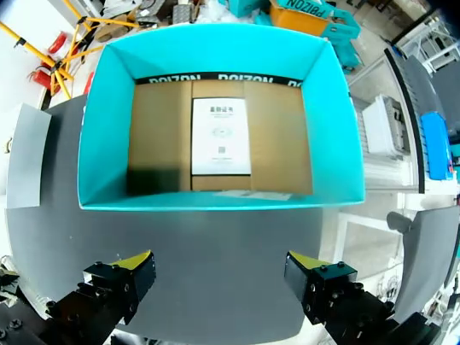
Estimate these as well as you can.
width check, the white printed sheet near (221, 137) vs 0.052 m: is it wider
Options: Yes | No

Yes

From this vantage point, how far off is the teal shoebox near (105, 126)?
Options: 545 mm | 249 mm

249 mm

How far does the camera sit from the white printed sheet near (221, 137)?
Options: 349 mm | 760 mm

349 mm

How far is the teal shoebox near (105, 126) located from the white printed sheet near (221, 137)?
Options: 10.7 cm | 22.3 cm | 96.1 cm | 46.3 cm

22.3 cm

